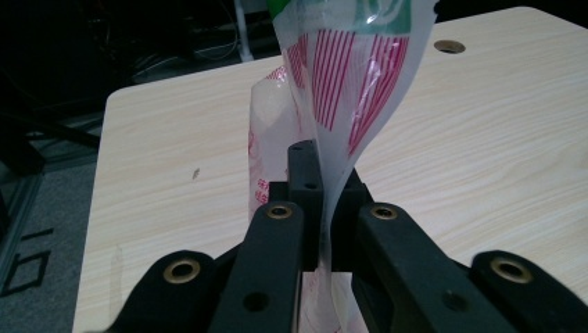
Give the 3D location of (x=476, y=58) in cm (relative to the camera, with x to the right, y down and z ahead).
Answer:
(29.2, -17.3, 47.9)

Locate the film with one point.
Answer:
[347, 90]

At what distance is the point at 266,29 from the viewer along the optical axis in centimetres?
189.5

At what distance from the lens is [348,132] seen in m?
0.085

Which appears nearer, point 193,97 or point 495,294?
point 495,294

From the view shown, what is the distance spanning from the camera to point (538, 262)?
9.98 inches

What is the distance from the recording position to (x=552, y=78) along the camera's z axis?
0.434 m

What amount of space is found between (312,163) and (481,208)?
0.864 ft

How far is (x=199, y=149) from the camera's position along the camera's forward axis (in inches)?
14.26

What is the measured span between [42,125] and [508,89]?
1.410 m

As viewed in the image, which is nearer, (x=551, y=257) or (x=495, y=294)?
(x=495, y=294)

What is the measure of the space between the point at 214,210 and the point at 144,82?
157.6 cm

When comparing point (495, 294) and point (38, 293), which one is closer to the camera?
point (495, 294)

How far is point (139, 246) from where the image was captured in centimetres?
27.9

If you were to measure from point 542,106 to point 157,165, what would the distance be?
0.494 m

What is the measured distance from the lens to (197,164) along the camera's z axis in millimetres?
346

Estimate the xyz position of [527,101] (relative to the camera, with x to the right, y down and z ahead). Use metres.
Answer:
(0.313, -0.087, 0.400)

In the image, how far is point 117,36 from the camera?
167.4 cm
